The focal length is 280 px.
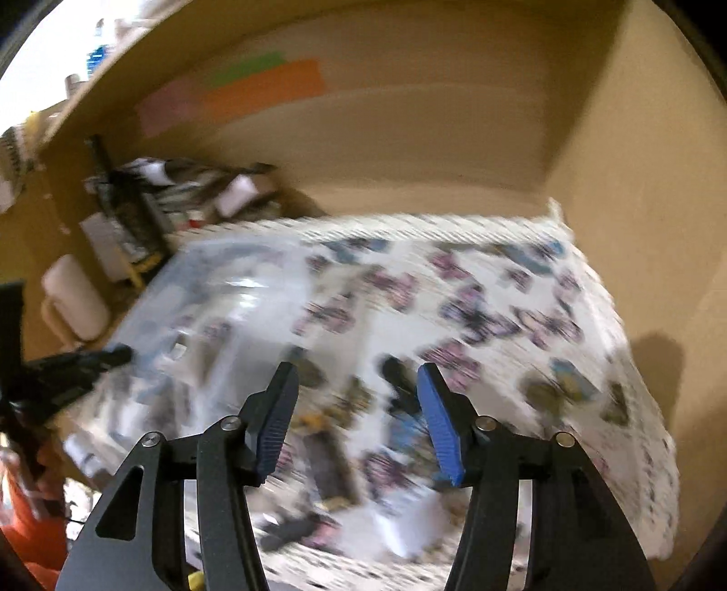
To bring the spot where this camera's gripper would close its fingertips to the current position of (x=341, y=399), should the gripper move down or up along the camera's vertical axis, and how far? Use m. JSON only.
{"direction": "down", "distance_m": 0.042}

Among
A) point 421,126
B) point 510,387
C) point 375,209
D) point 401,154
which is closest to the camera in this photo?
point 510,387

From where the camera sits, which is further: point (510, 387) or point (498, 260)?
point (498, 260)

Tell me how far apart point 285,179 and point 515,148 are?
361mm

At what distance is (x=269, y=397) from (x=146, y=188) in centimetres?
43.3

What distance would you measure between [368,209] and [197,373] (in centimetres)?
34.2

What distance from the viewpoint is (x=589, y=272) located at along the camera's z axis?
0.707ft

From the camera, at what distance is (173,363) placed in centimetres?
26.3

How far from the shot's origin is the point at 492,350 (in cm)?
22.3

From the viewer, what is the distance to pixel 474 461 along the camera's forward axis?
62 millimetres

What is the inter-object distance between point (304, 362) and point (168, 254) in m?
0.325

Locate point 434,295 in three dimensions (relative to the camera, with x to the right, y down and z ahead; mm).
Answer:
(80, -7, 283)

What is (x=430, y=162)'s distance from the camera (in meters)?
0.361

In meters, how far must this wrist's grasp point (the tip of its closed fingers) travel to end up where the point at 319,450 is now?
0.092

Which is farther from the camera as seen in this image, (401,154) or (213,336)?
(401,154)

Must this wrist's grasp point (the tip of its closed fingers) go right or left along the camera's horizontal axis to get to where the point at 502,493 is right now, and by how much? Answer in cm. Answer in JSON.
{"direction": "right", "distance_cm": 3.3}

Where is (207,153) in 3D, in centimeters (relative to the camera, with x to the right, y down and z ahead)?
(-26.3, -26.3, 39.6)

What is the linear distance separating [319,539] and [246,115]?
51.6 centimetres

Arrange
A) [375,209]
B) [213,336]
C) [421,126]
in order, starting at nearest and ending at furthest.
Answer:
[213,336] < [421,126] < [375,209]

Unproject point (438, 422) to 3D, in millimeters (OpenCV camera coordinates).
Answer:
(27, 40, 84)

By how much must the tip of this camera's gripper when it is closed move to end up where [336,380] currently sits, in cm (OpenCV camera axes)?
(-1.8, 2.9, 10.1)

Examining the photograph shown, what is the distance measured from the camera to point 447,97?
11.30 inches

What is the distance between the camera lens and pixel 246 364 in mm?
253

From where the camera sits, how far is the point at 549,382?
0.599 ft

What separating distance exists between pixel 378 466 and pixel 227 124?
19.62 inches

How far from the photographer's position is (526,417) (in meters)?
0.169

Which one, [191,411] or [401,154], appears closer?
[191,411]
